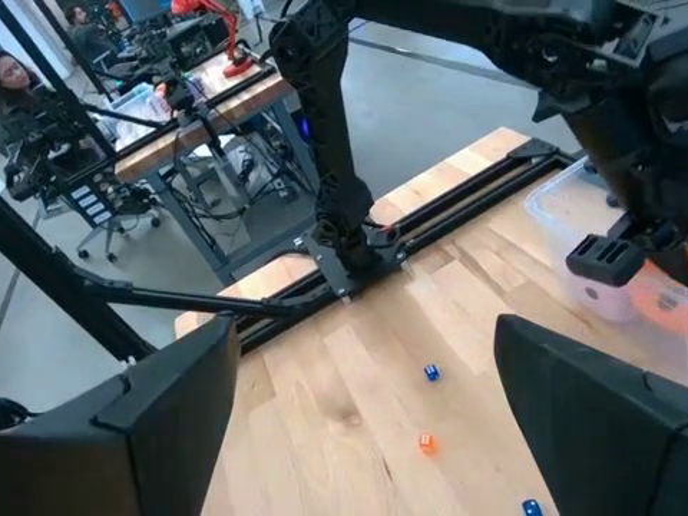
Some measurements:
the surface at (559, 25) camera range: 33.6 centimeters.
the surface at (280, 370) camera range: 67.6 centimeters.
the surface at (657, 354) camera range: 49.4 centimeters.
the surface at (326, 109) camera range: 52.6 centimeters.
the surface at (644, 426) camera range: 6.5 centimeters.
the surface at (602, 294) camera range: 52.7 centimeters.
